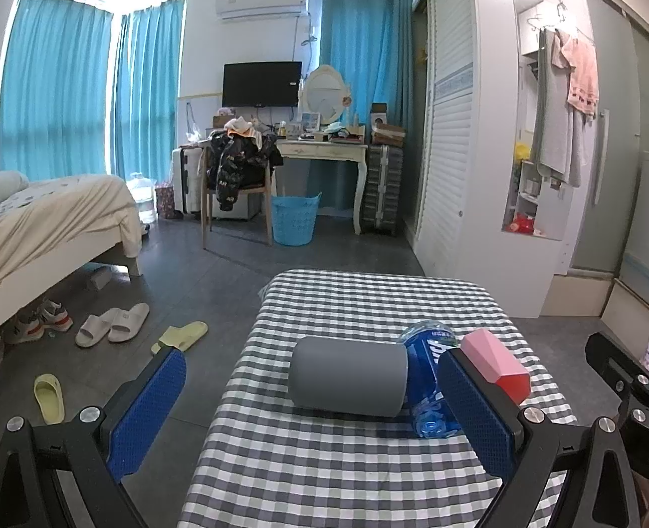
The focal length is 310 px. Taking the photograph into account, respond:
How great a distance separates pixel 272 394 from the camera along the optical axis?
28.6cm

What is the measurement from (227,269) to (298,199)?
2.313ft

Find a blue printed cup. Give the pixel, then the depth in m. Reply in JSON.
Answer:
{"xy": [427, 384], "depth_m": 0.238}

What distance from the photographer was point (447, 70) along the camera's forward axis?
1366 millimetres

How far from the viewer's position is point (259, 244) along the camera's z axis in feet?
6.717

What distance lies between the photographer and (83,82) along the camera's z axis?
200.5 centimetres

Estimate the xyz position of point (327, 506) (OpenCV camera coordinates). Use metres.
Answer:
(0.005, 0.183, 0.180)

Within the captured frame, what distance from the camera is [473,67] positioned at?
0.969 m

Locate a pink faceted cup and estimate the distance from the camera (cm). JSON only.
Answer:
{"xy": [496, 364], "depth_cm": 25.4}

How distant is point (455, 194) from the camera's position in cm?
133.0

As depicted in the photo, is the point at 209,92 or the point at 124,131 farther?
the point at 124,131

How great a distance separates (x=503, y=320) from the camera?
0.423 meters

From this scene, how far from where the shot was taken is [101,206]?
3.701ft

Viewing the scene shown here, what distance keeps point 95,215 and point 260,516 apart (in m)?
1.414

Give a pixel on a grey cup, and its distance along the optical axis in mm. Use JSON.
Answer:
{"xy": [347, 381], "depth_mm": 242}

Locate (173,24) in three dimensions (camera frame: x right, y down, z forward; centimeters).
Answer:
(-156.5, -255.0, 222.0)

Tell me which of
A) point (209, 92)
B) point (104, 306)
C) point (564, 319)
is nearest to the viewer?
point (104, 306)

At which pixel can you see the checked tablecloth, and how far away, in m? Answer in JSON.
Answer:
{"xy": [322, 469], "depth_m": 0.211}

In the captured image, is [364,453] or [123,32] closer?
[364,453]

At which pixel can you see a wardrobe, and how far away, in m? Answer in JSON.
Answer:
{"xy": [471, 145], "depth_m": 1.115}

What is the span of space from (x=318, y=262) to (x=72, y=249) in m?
1.343

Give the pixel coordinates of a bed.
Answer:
(23, 230)

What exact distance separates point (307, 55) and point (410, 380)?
9.183ft
